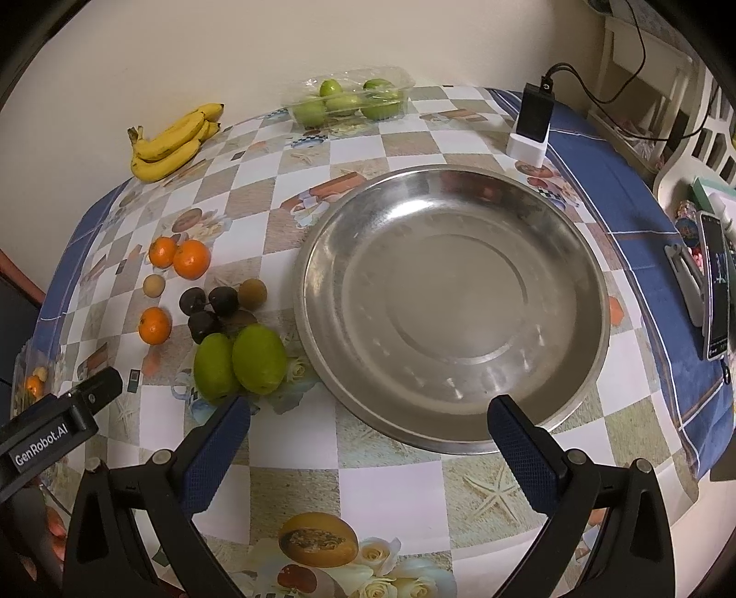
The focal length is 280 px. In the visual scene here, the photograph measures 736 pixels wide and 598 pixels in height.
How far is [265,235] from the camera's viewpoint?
261mm

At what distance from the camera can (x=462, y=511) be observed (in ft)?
0.451

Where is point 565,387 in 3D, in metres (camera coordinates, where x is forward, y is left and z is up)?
(0.147, -0.129, -0.046)

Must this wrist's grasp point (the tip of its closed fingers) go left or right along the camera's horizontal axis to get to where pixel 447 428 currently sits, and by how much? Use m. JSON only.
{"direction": "right", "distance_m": 0.047}

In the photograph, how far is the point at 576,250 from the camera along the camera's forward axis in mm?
180

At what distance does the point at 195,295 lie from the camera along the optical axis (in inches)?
8.73

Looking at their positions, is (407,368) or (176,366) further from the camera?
(176,366)

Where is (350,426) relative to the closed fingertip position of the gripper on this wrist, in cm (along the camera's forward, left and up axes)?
(4.8, 1.2, -3.6)

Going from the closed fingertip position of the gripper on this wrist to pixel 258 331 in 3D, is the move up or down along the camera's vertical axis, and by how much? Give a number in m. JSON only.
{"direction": "up", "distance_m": 0.026}

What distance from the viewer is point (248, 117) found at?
422 millimetres

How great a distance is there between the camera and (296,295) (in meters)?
0.186

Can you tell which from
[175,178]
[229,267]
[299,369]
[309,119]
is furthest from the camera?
[175,178]

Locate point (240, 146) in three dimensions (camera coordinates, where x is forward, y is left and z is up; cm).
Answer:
(36.5, 20.4, 27.6)

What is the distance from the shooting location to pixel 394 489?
15.3 centimetres

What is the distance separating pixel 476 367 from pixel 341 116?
36.7 cm

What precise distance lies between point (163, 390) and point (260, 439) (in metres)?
0.115

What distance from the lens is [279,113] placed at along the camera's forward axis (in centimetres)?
40.6

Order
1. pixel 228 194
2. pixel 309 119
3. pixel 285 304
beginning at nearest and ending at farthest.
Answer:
pixel 285 304
pixel 228 194
pixel 309 119

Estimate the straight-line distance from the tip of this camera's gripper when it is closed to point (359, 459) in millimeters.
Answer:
67

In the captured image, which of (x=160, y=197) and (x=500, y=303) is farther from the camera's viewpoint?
(x=160, y=197)

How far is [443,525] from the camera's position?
0.442 ft

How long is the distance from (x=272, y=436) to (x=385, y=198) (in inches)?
8.38

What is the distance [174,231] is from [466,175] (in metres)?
0.352

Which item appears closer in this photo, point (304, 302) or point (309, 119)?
point (304, 302)

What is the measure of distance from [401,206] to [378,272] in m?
0.070

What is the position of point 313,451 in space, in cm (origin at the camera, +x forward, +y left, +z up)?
(17.2, 3.5, -9.1)

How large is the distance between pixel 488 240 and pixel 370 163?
164 mm
